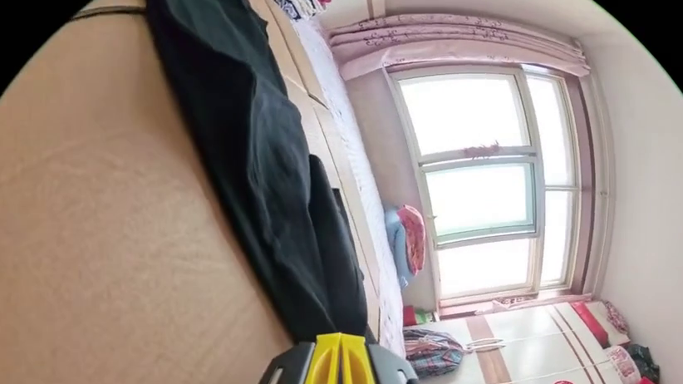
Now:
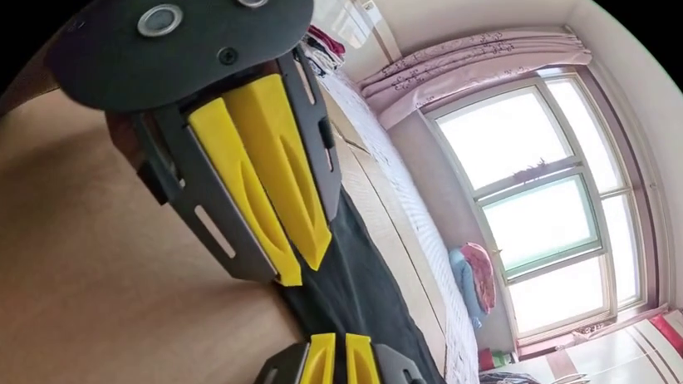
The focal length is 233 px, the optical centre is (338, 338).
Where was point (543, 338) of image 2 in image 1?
[464, 302]
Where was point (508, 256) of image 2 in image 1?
[442, 223]
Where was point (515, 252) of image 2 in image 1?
[449, 221]
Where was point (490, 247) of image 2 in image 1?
[426, 212]
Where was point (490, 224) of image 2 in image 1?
[430, 191]
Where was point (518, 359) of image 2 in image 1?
[439, 318]
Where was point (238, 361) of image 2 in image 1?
[234, 367]
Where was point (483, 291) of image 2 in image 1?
[414, 253]
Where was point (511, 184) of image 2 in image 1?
[459, 156]
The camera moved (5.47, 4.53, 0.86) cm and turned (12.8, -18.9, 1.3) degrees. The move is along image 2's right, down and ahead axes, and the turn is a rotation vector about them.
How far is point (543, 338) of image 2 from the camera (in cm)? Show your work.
In image 1: (464, 302)
Lens distortion: too large to triangulate
Estimated depth ≈ 281.2 cm
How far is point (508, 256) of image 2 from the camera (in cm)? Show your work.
In image 1: (442, 223)
Lens distortion: too large to triangulate
Estimated depth ≈ 261.6 cm
